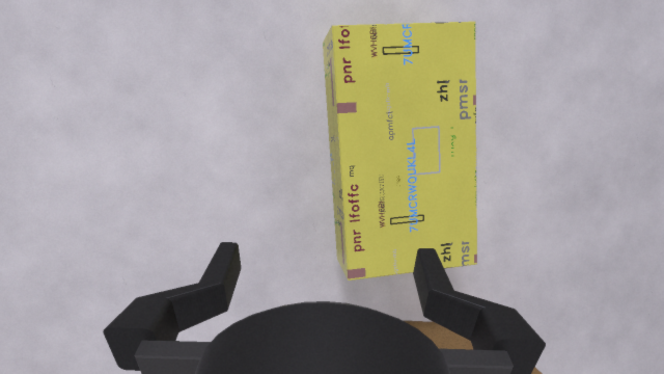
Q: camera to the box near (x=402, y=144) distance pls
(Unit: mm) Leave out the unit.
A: 254
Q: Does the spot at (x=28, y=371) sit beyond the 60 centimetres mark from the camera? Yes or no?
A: No.
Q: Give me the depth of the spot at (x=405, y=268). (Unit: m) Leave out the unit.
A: 0.267
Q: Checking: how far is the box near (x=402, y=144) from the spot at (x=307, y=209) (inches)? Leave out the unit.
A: 3.7
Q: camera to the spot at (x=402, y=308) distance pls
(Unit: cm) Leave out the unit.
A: 32.4
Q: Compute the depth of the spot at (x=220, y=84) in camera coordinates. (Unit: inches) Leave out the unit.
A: 10.9
